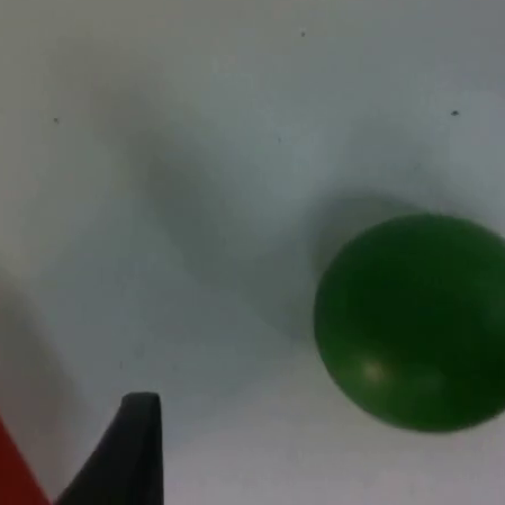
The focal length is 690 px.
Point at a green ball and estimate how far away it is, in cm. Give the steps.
Location: (421, 297)
Endpoints: (420, 215), (420, 430)
Size in pixels = 430 - 215 = 215 px
Actual size ~ 4.2 cm
Depth = focal length * actual size / size in pixels = 690 * 4.2 / 215 = 13.5 cm
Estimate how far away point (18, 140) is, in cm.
16.8
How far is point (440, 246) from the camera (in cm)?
13.0
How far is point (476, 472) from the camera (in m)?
0.168
